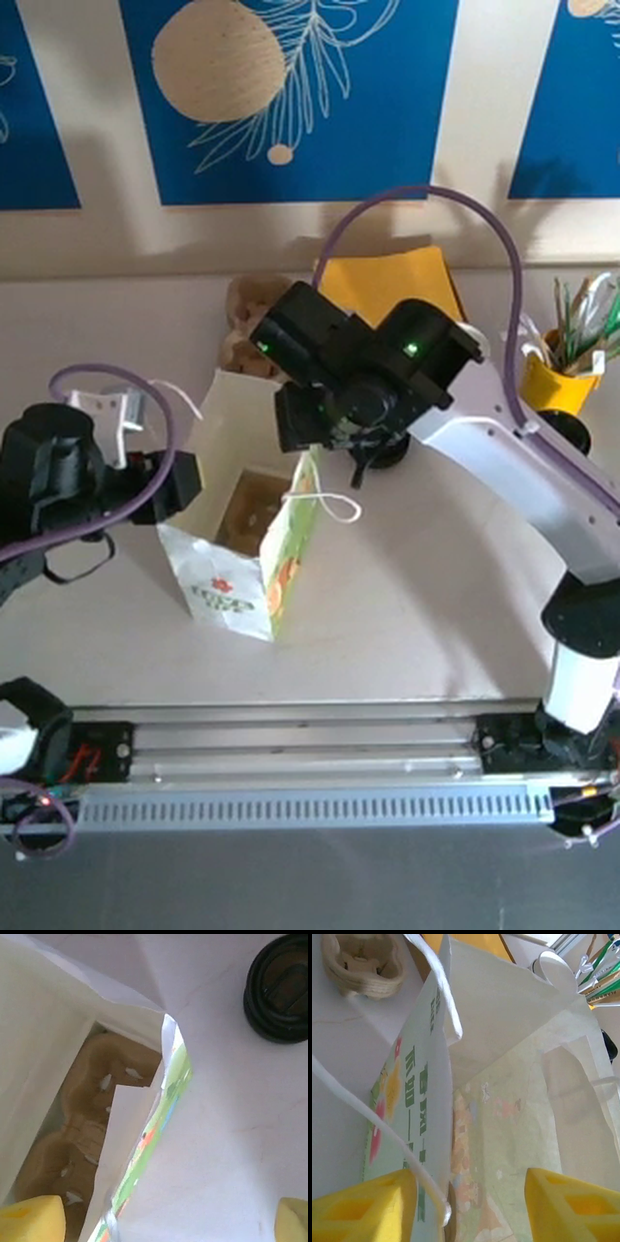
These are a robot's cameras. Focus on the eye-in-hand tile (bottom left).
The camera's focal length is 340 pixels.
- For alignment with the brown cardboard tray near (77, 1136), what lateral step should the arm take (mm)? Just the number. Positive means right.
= -96
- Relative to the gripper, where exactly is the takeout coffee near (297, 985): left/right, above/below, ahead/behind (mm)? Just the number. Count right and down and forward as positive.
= 120, -20, 262
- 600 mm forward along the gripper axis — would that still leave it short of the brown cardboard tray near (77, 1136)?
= No.
